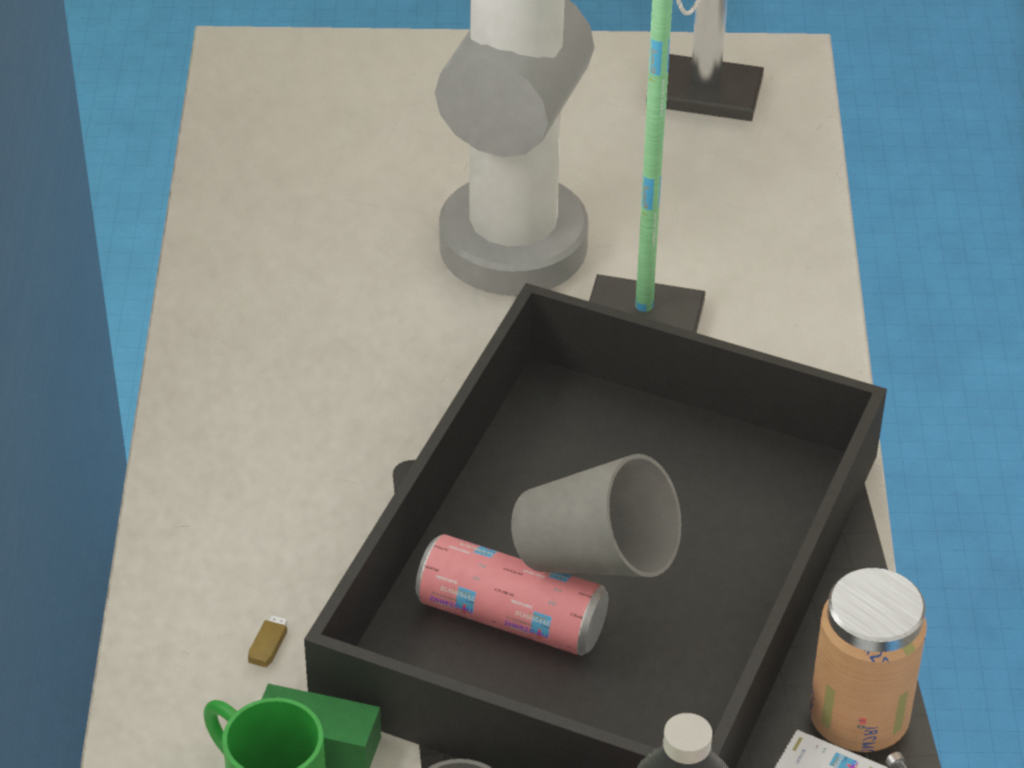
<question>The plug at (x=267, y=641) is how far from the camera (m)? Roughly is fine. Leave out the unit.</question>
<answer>1.9</answer>
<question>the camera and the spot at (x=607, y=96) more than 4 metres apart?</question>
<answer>No.</answer>
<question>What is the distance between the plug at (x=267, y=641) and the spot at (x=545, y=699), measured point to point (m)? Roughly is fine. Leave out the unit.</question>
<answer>0.2</answer>
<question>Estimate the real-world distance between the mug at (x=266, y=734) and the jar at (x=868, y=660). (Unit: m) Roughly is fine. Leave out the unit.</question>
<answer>0.4</answer>
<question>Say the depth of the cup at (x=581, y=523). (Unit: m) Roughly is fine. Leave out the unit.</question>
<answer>1.9</answer>
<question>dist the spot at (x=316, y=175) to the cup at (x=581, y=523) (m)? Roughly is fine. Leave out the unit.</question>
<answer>0.6</answer>
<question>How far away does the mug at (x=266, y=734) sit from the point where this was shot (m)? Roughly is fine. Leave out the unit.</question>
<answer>1.8</answer>
